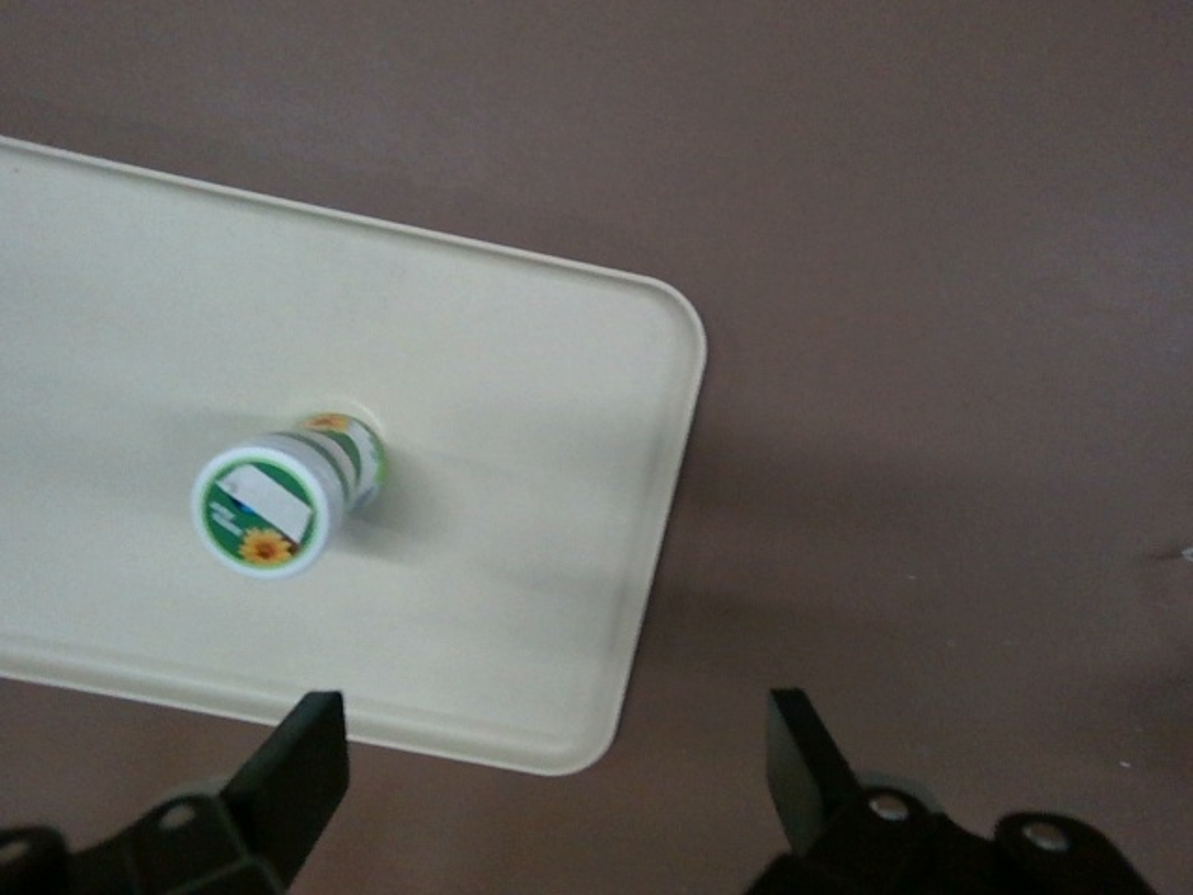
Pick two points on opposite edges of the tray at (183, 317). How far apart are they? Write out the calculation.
True size ≈ 27.2 cm
Edges: (250, 719), (360, 216)
Size in the image = √((360 − 250)² + (719 − 216)²) = 515 px
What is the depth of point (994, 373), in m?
0.355
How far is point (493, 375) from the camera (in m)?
0.351
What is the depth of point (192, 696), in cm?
38.7
